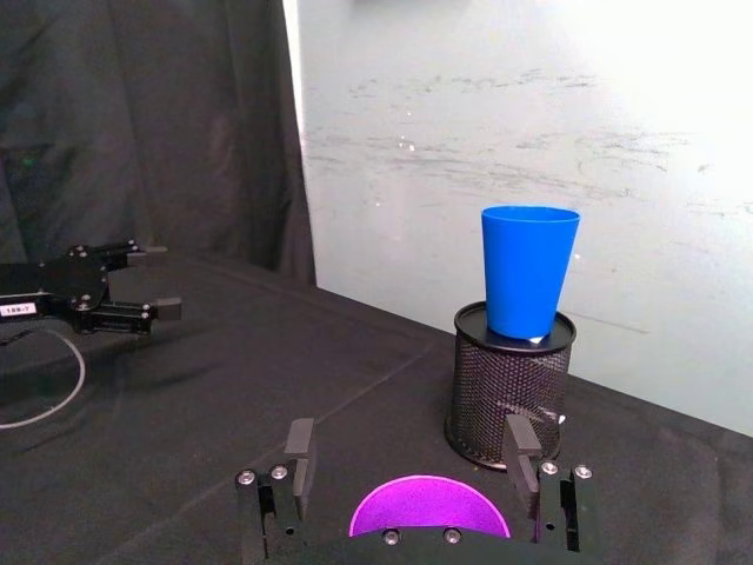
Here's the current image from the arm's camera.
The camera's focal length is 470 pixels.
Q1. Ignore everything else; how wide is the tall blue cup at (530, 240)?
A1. 5.1 cm

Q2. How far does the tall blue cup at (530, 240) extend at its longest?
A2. 9.5 cm

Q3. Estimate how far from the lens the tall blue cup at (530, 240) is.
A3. 28.5 cm

